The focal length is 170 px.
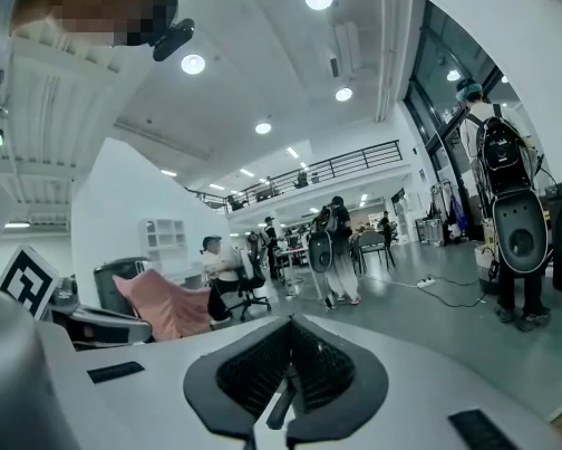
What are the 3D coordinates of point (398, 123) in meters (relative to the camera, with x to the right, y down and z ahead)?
(3.646, -3.279, 4.186)

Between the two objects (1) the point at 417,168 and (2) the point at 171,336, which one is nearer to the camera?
(2) the point at 171,336

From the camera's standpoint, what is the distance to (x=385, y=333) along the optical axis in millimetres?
1032

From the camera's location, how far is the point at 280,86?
4290 millimetres

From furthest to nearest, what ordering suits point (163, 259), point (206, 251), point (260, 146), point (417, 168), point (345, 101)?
point (260, 146) > point (345, 101) > point (417, 168) > point (163, 259) > point (206, 251)

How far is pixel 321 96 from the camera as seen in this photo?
184.07 inches

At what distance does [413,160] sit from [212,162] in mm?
7823

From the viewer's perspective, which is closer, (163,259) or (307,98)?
(163,259)

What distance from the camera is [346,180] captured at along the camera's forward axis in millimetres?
5303

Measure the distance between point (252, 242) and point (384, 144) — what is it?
5545 mm

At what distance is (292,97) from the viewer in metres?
4.734

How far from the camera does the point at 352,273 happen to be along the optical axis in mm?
1761

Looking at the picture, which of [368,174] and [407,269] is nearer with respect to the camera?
[407,269]

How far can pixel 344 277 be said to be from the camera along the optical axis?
5.753 ft

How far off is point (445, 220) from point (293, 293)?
3.908 m

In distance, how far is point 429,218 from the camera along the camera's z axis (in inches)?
139.41

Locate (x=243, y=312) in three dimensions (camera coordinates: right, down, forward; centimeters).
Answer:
(-50.0, 113.2, 202.1)

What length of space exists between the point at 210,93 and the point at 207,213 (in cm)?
355.8

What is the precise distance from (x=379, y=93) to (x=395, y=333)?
592.8 cm

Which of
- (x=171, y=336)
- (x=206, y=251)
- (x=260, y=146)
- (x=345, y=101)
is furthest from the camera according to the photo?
(x=260, y=146)

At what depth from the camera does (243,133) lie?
607.7 cm

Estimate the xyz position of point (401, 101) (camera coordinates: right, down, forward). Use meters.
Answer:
(3.569, -3.827, 3.736)

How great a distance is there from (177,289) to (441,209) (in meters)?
5.260
